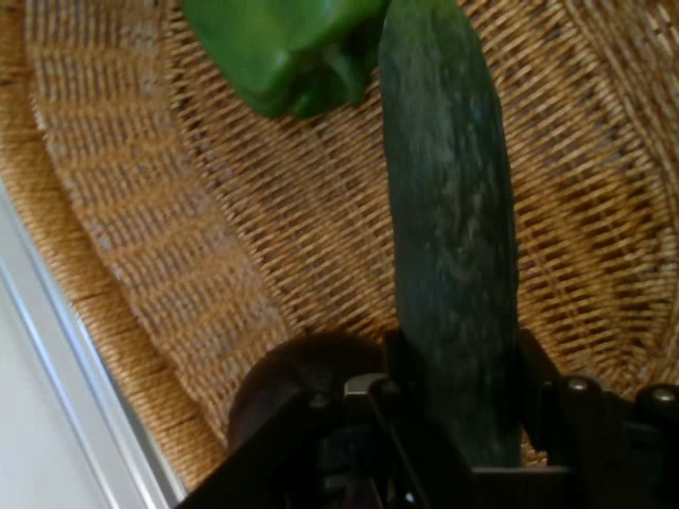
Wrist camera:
I need to know which of the cucumber at pixel (451, 233) and the spot at (24, 268) is farther from the camera.

The spot at (24, 268)

I need to know which of the spot at (663, 161) and the spot at (337, 327) is farther from the camera.

The spot at (337, 327)

I need to know which of the spot at (650, 73) and the spot at (286, 223) is farther from the camera.

The spot at (286, 223)

I need to know which of the spot at (94, 250) and the spot at (422, 196) is farther from the camera.

The spot at (94, 250)

Could you work out the distance between the spot at (663, 161) and the cucumber at pixel (451, 233) in millimetres? No need to be exact.

132mm

Now find how far the spot at (286, 223) is from the spot at (94, 250). Answer in millimetres. No need to be exact.

89mm

